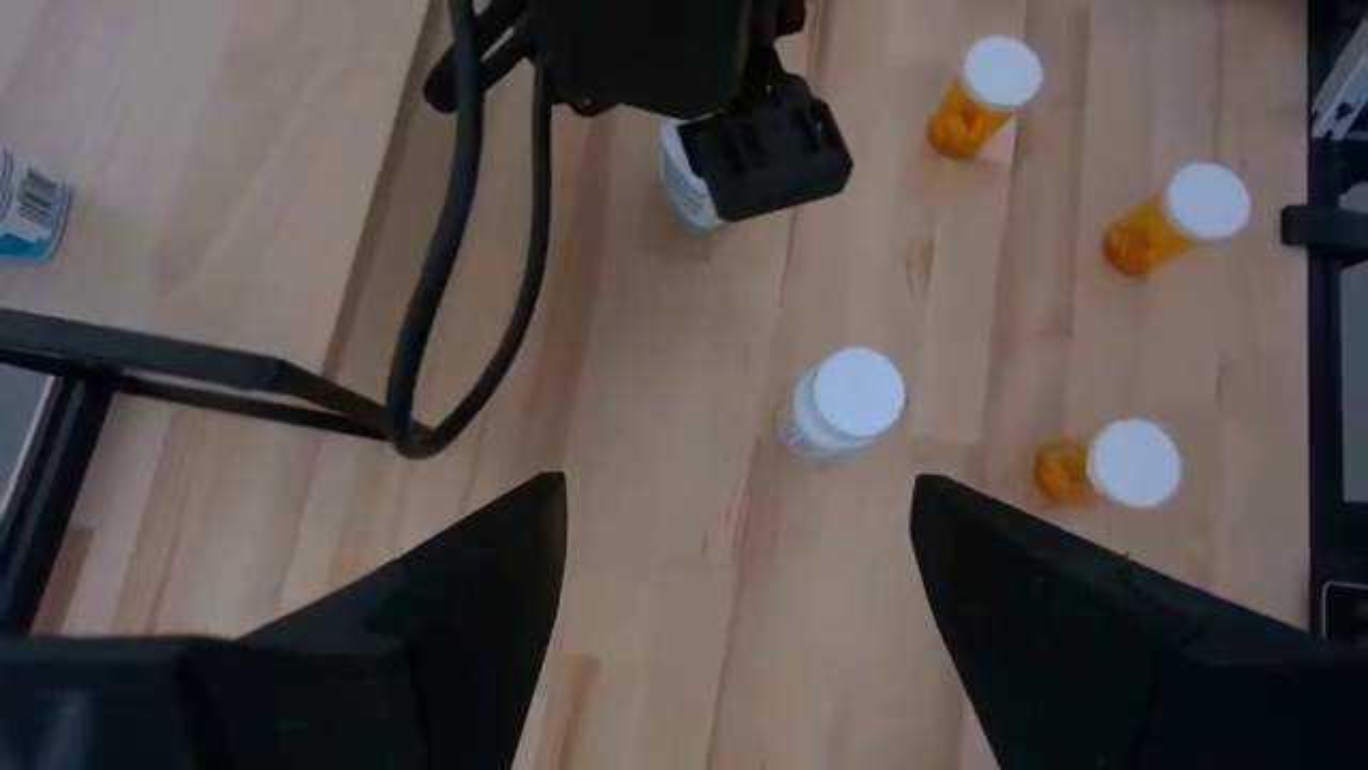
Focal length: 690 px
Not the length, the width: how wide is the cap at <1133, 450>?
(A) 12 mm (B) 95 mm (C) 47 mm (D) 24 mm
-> C
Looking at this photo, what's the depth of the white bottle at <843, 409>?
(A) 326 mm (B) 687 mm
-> A
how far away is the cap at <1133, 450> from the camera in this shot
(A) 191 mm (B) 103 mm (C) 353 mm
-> C
